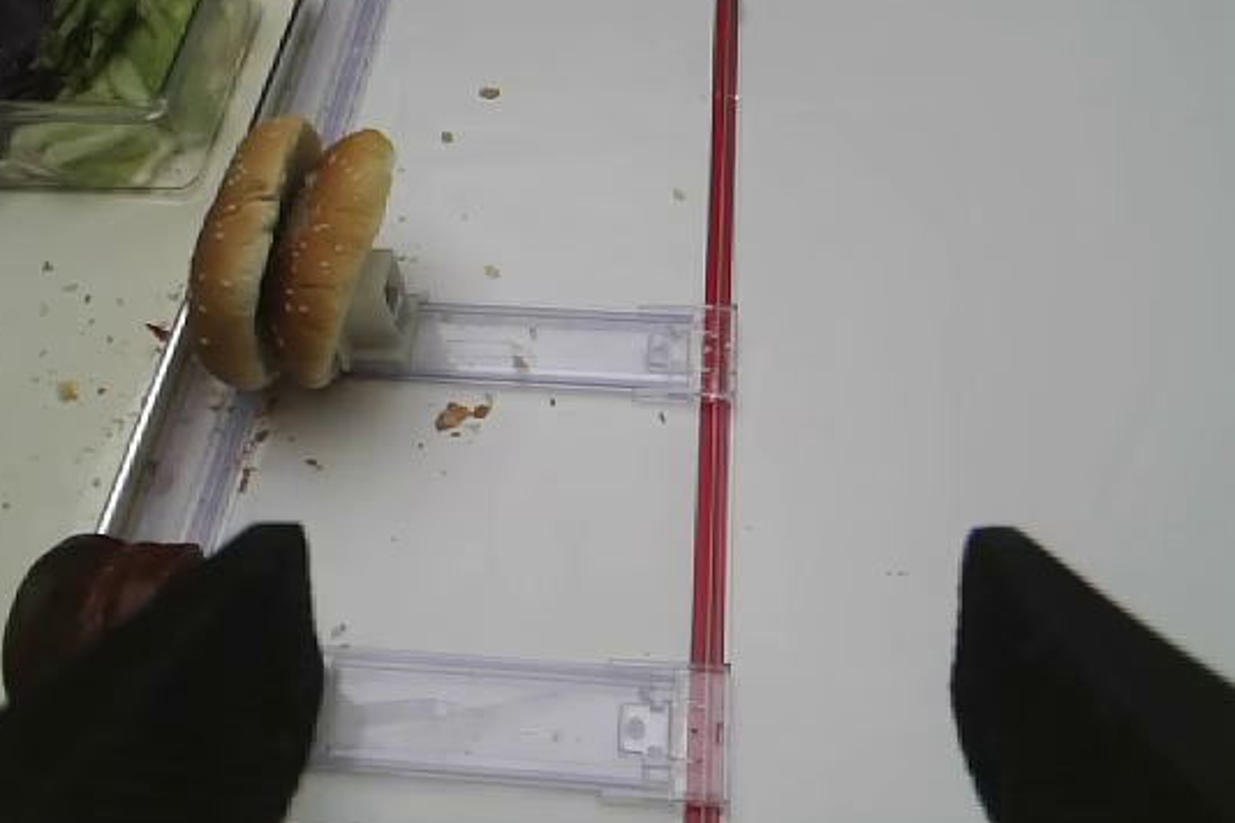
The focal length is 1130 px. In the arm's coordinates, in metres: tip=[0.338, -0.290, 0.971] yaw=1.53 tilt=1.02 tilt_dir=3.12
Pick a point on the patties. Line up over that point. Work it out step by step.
Patties: pixel (89, 599)
Where the gripper would land: below the image
Error right in the image ≈ -0.141 m
Error up in the image ≈ 0.066 m
Image right, in the arm's axes = (cos(yaw), sin(yaw)) = (cos(1.53), sin(1.53)) = (0.041, 0.999)
Image up, in the arm's axes = (-sin(yaw), cos(yaw)) = (-0.999, 0.041)
Move = error right * image right + error up * image up = -0.141 * (0.041, 0.999) + 0.066 * (-0.999, 0.041) = (-0.072, -0.138) m
New position = tip + move = (0.338, -0.290) + (-0.072, -0.138) = (0.266, -0.428) m
Distance to move = sqrt((-0.072)^2 + (-0.138)^2) = 0.156 m
Lined up before moving (within 0.02 m)? 0.156 >= 0.02, so no
